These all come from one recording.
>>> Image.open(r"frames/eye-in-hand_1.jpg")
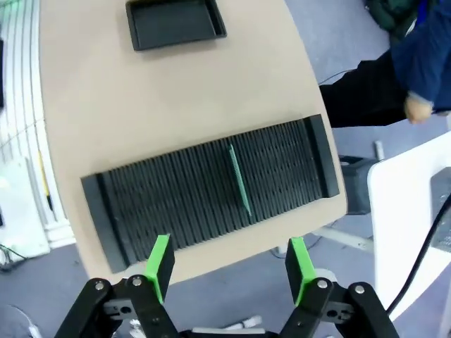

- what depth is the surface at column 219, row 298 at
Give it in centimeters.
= 142.6
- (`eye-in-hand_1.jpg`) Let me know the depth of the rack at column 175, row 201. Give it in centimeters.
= 44.1
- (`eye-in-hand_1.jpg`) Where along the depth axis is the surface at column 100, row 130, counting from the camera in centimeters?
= 42.7
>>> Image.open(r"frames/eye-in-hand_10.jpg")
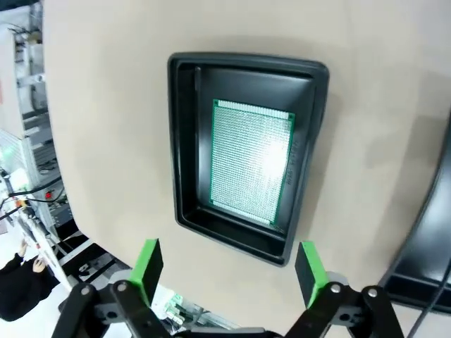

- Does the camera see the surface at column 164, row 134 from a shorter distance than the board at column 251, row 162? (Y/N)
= N
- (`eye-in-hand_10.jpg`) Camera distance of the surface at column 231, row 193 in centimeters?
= 27.0
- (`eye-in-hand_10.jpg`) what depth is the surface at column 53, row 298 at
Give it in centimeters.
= 216.6
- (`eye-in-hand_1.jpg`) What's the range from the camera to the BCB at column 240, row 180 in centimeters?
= 44.5
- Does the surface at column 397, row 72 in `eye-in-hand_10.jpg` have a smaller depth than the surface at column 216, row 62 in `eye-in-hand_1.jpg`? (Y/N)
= Y
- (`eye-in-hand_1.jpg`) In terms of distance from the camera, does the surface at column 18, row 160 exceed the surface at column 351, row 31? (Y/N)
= N
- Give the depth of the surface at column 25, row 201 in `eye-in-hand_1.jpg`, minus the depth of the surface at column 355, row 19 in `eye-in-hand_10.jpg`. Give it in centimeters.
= 33.0
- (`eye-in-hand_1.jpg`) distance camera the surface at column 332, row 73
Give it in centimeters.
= 160.2
